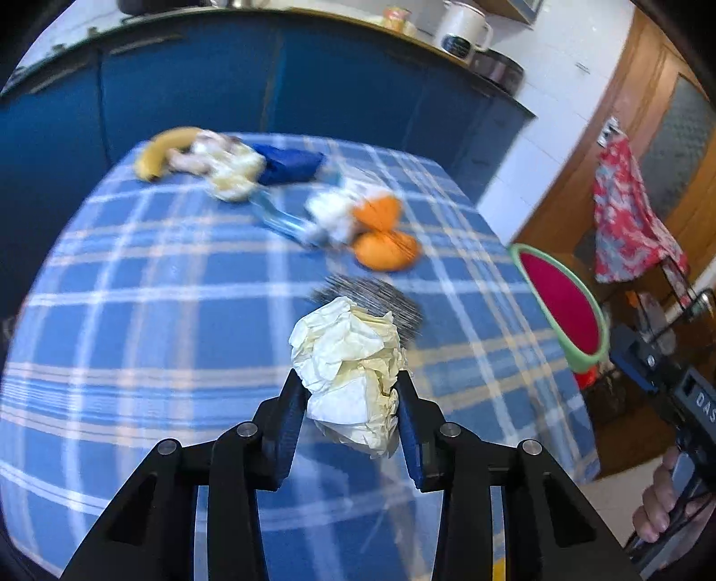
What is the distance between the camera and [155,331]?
152 mm

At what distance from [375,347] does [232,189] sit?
8.61 inches

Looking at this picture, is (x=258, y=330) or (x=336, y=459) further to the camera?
(x=258, y=330)

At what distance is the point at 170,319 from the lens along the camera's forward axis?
160mm

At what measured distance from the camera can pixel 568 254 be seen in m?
1.039

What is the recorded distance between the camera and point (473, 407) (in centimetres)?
18.0

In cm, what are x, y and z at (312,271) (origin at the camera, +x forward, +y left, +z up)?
(21.8, 3.1, 2.7)

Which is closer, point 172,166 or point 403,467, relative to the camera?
point 403,467

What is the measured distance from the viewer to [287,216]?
0.771 ft

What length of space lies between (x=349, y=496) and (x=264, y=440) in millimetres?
91

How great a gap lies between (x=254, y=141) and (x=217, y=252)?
25.3cm

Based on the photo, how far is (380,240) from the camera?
0.226m

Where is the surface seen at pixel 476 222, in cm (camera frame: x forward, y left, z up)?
(35.4, -17.9, 11.9)

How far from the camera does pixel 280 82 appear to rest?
45.2 cm

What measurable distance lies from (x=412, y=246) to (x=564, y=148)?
1.345 metres

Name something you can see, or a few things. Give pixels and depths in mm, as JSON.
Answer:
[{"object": "crumpled paper wad", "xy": [349, 362], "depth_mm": 99}, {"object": "steel scourer", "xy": [381, 302], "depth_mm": 171}, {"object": "checked tablecloth", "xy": [157, 313], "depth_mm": 159}]

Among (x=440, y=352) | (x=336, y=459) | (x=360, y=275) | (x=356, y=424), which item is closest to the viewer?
(x=356, y=424)

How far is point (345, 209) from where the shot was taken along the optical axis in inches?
8.40
